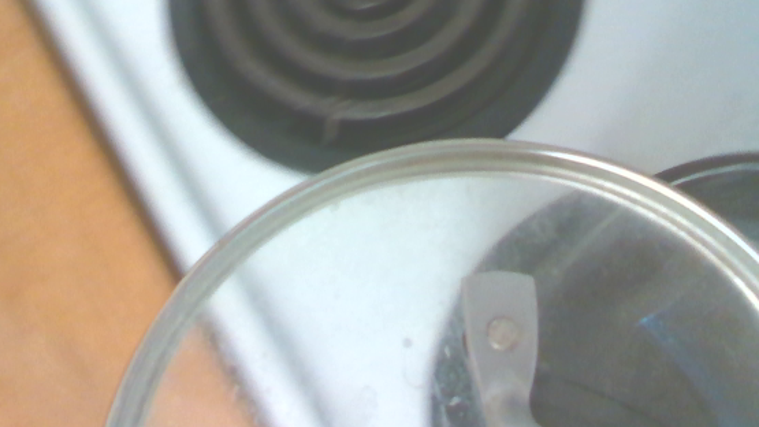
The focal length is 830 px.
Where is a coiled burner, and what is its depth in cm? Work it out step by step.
Pixel: (365, 6)
Edge pixels: (172, 14), (577, 14)
Span in the image = 577 − 172 = 405 px
Real span ≈ 17.2 cm
Distance from the camera = focal length × real span ÷ span in the image = 830 × 17.2 ÷ 405 = 35.2 cm
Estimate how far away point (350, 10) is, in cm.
35.2
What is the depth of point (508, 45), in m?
0.344
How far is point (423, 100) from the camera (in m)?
0.338
